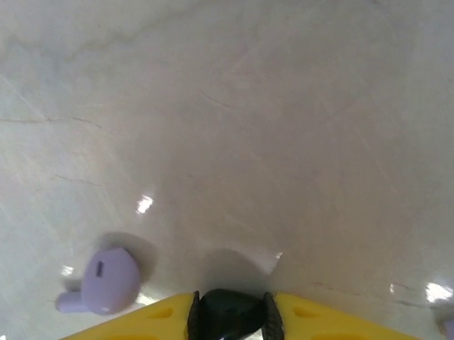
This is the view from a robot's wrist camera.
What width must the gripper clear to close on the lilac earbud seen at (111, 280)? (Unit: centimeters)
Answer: 1.8
